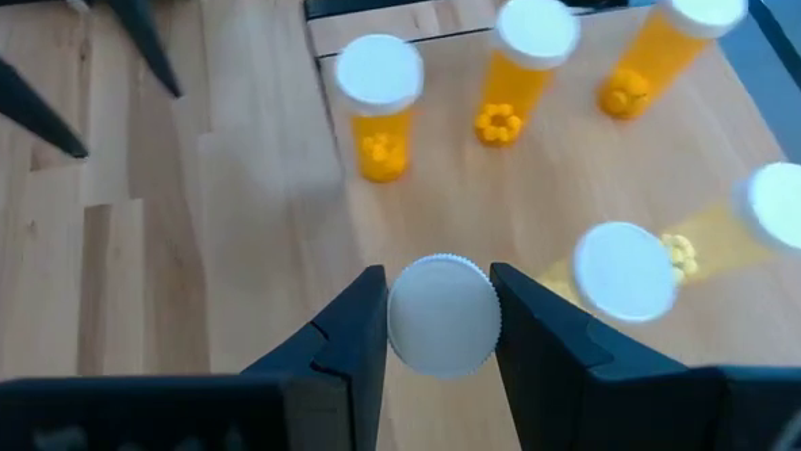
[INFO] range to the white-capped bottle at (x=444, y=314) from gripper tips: 1.5 cm
